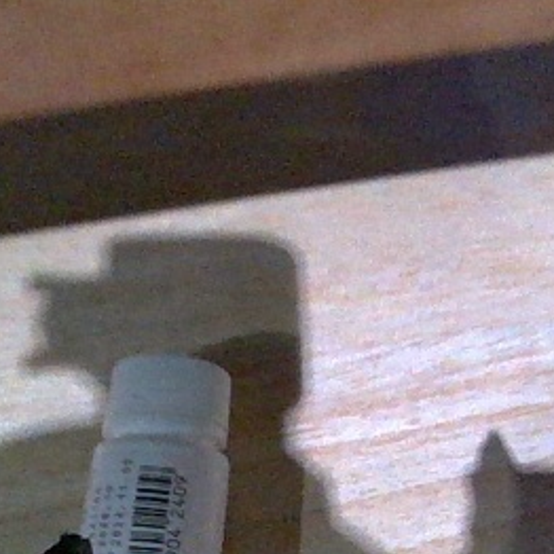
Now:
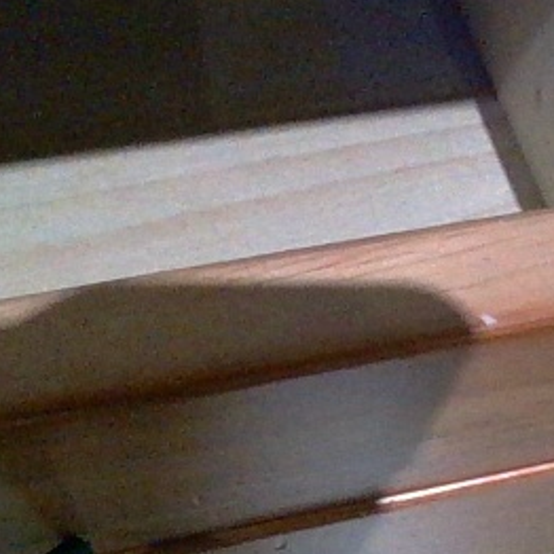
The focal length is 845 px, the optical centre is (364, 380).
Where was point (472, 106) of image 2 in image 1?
out of view
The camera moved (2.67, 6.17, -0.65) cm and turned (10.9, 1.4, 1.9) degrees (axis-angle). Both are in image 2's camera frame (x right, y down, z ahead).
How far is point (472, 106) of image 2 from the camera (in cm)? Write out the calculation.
Match in image 1: out of view, so can't triangulate
Depth by eye ≈ 24.8 cm
